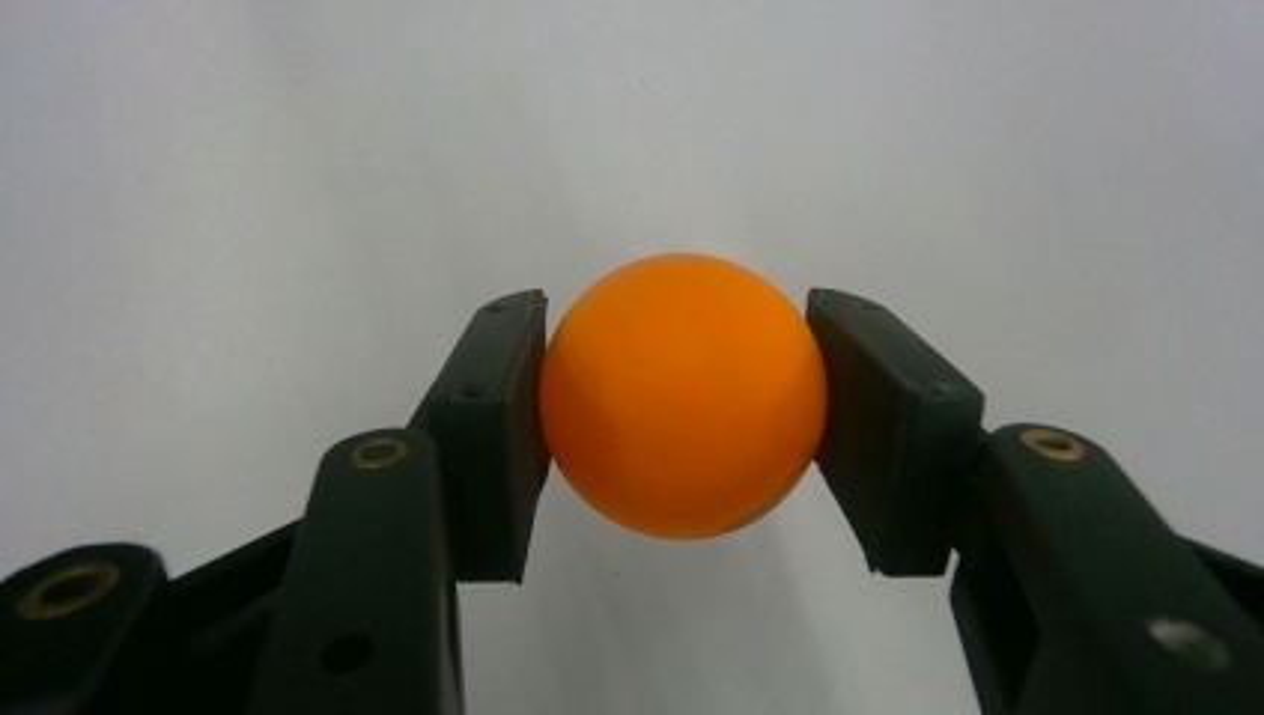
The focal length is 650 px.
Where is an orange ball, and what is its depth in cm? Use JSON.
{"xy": [681, 376], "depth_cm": 8.8}
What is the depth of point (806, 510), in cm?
17.0
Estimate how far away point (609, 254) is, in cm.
18.3
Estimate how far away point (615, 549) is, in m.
0.17
